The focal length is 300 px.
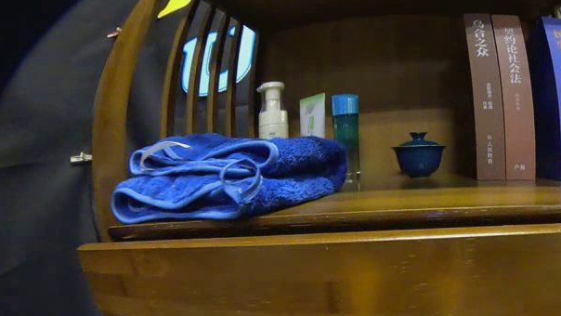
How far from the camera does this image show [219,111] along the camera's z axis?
1.573 feet

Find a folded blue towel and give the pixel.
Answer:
(228,178)

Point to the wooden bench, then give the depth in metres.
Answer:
(461,205), 0.141 metres

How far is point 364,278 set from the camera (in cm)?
12.2

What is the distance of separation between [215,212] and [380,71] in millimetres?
419

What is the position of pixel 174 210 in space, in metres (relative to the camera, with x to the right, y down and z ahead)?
(-0.080, 0.036, 0.213)

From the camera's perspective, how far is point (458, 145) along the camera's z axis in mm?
434

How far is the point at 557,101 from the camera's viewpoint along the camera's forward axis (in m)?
0.239

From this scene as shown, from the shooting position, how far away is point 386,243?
11.9cm

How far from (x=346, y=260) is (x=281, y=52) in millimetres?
533

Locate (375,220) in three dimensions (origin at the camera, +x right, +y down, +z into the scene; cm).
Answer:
(5.0, 3.8, 15.1)

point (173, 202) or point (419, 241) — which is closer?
point (419, 241)

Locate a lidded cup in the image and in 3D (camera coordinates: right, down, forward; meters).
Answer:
[419, 154], at (0.170, -0.009, 0.353)

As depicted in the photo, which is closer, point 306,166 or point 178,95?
point 306,166

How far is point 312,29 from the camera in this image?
1.815 ft

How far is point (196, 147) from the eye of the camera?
0.290 m

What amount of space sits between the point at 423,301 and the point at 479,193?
11.9cm

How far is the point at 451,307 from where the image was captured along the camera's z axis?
0.105 metres

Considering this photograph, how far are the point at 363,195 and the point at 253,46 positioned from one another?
461mm

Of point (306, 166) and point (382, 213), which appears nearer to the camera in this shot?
point (382, 213)
